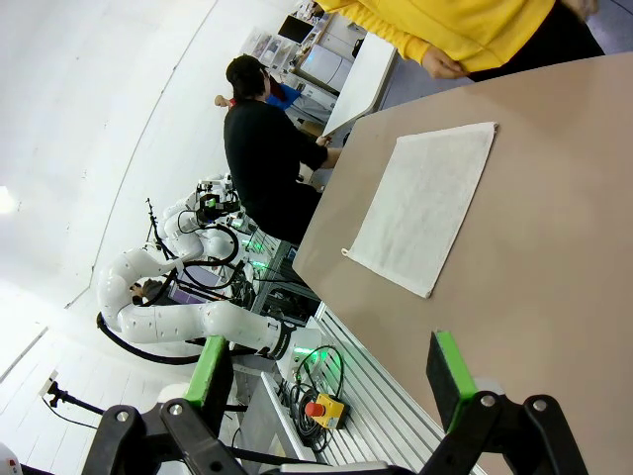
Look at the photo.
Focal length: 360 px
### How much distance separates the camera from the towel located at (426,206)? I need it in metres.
0.68 m

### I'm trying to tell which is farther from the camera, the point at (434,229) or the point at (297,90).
the point at (297,90)

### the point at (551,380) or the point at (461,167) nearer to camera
the point at (551,380)

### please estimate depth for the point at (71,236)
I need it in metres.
4.35 m

